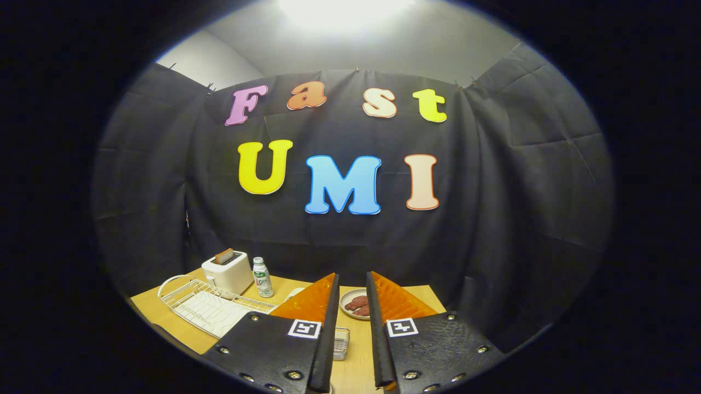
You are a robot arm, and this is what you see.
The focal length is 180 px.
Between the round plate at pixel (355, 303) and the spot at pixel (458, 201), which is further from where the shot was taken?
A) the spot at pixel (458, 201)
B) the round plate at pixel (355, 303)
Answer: A) the spot at pixel (458, 201)
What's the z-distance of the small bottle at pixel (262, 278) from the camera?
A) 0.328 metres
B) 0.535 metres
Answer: B) 0.535 metres
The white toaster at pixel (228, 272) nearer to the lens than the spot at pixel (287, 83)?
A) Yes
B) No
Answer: A) Yes
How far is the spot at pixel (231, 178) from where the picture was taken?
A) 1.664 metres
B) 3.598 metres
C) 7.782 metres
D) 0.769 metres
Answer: D) 0.769 metres
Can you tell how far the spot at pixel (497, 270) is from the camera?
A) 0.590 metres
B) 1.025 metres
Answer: A) 0.590 metres
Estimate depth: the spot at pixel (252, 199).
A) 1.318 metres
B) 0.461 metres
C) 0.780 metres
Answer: C) 0.780 metres
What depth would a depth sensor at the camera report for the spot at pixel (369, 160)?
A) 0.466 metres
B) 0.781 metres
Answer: B) 0.781 metres
